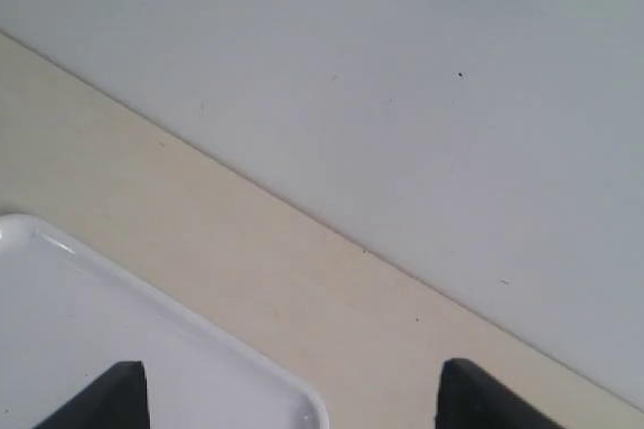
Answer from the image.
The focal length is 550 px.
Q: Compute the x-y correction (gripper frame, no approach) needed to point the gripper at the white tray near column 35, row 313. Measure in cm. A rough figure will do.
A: Left by 16 cm, down by 9 cm
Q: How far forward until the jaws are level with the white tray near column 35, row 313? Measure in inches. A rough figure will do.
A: ~8 in
